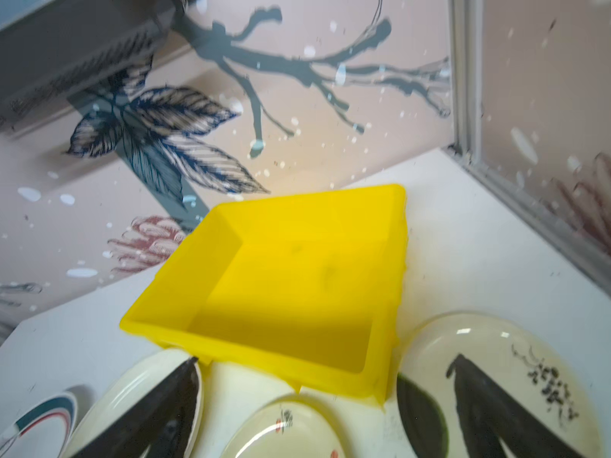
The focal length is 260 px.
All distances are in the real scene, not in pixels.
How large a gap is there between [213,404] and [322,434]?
155 millimetres

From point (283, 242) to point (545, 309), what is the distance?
39.0 cm

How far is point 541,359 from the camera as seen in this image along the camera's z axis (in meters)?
0.223

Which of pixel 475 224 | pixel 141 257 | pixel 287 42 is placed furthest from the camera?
pixel 141 257

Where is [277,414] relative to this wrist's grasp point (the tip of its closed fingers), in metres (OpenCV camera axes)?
(-0.037, 0.150, 0.208)

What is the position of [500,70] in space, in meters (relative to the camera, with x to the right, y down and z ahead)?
(0.300, -0.228, 0.366)

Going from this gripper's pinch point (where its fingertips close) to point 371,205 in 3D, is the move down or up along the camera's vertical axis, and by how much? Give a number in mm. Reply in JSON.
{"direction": "up", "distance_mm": 82}

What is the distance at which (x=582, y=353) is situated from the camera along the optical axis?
0.712 ft

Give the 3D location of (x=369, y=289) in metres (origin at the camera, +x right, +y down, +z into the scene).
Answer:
(0.091, 0.079, 0.354)

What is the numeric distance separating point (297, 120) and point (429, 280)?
0.362 meters

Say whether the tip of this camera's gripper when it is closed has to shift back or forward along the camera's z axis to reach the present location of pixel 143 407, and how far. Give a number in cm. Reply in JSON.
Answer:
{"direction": "back", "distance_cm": 2.0}

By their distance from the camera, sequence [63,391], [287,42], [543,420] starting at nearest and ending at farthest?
[543,420] → [287,42] → [63,391]

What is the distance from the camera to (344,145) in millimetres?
533

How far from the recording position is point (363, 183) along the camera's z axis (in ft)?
1.787

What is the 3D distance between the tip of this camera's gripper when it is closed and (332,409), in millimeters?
231

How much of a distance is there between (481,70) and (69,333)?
949mm

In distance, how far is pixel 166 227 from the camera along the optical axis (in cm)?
62.6

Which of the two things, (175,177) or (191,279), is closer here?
(191,279)

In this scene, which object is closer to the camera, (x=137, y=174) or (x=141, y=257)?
(x=137, y=174)

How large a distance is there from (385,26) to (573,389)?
0.502 meters

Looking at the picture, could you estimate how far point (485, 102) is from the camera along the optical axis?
43.2 cm

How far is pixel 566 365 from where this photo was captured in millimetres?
211

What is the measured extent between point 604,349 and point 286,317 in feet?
1.123

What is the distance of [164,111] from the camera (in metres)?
0.488

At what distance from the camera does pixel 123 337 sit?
0.515 meters

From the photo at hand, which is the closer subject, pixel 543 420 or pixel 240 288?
pixel 543 420

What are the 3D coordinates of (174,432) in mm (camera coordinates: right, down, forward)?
(-41, 60, 86)
